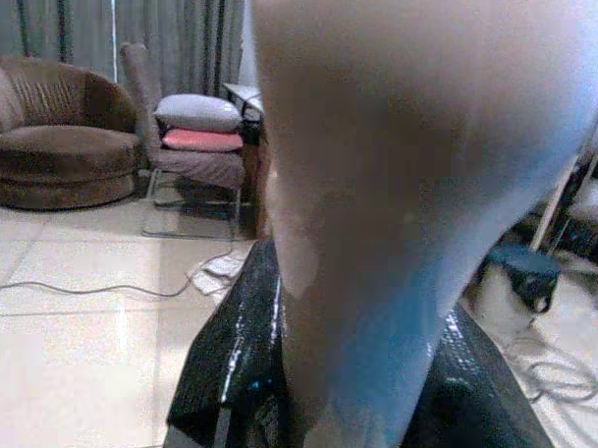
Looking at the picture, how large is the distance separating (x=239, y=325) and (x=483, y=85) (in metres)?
0.050

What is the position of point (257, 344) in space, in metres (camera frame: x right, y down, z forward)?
(-0.006, 0.018, 0.060)

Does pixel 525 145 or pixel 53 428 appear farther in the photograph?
pixel 53 428

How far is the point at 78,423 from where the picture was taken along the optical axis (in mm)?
879

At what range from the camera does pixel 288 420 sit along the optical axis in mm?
63

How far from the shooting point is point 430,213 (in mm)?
59

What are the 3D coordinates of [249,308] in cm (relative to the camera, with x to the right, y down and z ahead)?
(-0.8, 1.4, 6.6)

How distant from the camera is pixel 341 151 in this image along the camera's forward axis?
0.058 m

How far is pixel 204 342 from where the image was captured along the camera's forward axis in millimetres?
64

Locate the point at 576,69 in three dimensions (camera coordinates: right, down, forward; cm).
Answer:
(4.0, -2.2, 5.7)

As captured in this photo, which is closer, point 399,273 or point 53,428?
point 399,273

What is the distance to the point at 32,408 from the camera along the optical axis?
895 millimetres

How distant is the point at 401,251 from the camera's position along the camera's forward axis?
0.198ft

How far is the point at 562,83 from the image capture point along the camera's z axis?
5.7cm

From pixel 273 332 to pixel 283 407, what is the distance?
11mm

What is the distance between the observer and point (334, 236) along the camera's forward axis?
0.202 feet

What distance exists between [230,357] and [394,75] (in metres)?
0.046

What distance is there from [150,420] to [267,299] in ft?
3.309
